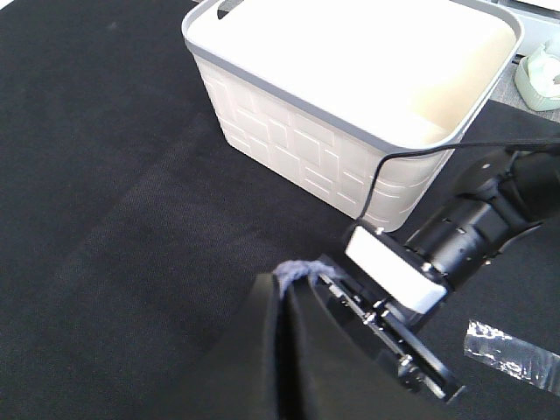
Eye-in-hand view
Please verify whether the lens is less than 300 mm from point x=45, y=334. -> No.
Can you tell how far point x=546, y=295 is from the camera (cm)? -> Roughly 52 cm.
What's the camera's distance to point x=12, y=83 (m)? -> Roughly 0.78 m.
